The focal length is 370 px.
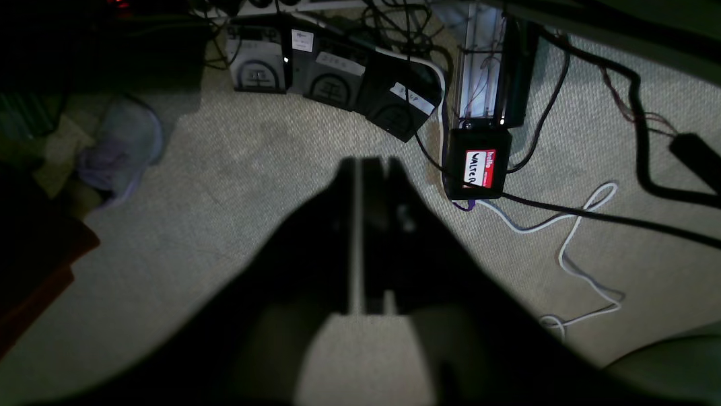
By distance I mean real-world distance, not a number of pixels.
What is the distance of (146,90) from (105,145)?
123 millimetres

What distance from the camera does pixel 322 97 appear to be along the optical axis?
61.2 cm

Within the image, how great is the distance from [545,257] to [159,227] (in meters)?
0.915

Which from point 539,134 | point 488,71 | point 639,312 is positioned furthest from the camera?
point 639,312

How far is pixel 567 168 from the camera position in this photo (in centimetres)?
74.6

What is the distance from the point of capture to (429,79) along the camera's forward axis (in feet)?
1.904

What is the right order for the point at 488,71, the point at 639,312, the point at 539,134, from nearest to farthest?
the point at 488,71, the point at 539,134, the point at 639,312

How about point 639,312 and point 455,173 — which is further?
point 639,312

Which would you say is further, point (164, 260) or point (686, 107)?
point (164, 260)

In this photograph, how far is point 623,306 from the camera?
3.105ft

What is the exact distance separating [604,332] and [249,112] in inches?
42.68

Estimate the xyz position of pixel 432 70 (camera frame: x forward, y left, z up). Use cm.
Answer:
(57.3, -11.4, 20.8)

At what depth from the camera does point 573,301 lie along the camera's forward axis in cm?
94.2

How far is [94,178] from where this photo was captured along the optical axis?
631 mm

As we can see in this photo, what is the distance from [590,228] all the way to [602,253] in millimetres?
89

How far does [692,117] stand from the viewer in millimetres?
695

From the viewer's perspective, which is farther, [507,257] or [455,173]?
[507,257]

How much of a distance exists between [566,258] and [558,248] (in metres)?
0.048

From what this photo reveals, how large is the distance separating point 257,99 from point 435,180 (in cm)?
37.7

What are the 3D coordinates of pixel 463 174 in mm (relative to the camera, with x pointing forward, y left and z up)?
(639, -181, 50)

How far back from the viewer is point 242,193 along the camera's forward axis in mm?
792

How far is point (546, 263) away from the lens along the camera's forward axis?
88.1 centimetres

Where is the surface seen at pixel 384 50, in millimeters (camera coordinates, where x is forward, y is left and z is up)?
(570, -37, 238)
